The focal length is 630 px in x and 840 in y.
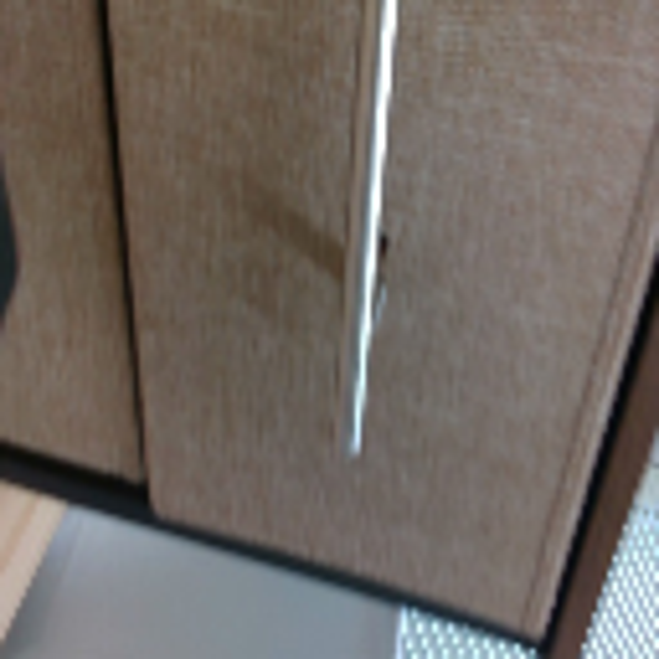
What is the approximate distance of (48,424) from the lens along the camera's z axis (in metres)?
0.321

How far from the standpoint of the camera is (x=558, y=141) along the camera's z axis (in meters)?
0.203

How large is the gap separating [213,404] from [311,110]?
0.111m

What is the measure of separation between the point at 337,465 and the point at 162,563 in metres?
0.515

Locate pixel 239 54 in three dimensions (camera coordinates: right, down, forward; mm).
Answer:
(-31, -70, 217)

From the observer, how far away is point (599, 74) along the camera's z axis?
193mm

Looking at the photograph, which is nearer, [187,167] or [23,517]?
[187,167]

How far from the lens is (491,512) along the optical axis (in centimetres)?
26.7

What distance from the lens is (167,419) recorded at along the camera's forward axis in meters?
0.290

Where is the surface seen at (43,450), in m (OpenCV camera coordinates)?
(-0.147, 0.047, 0.330)

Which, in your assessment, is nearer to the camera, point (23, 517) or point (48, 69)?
point (48, 69)

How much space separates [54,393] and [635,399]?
25.9cm

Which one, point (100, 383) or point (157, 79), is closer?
point (157, 79)

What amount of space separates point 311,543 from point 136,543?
50.1cm

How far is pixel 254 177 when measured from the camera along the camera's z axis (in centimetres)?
23.3

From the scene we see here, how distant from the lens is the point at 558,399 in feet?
0.783

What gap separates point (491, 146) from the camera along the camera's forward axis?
20.9cm
